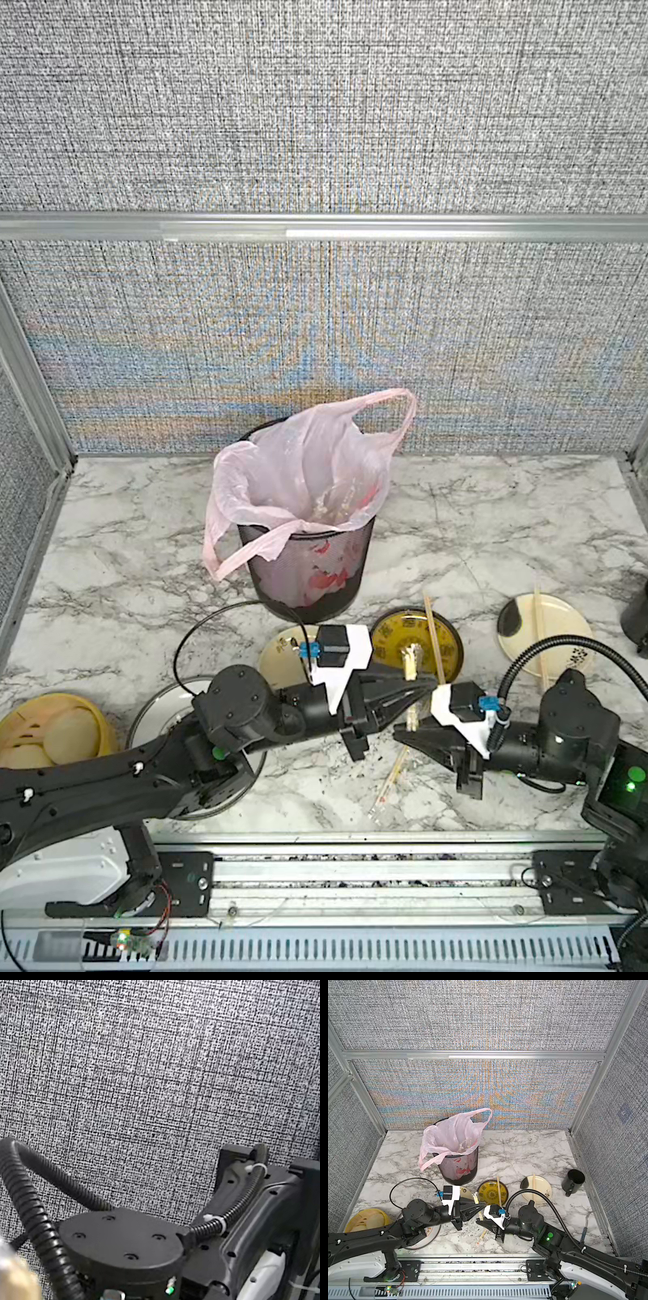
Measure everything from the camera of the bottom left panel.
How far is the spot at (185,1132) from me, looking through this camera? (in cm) Looks like 66.4 cm.
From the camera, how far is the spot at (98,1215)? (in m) The spot at (98,1215) sits about 0.218 m away.
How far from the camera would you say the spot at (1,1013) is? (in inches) Depth: 23.3 in.
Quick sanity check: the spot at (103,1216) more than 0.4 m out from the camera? Nope.
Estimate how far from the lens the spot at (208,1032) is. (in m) Roughly 0.661 m.
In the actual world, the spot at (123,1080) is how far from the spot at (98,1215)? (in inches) That's roughly 17.1 in.
